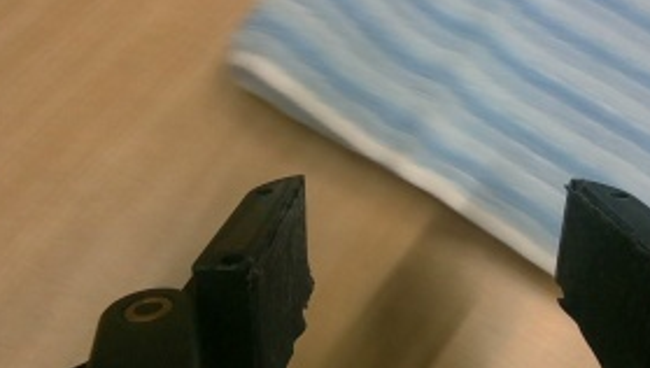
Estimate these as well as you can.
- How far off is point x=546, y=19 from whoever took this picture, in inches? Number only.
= 6.2
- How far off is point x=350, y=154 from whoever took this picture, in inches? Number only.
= 5.9
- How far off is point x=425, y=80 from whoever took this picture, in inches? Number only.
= 6.0
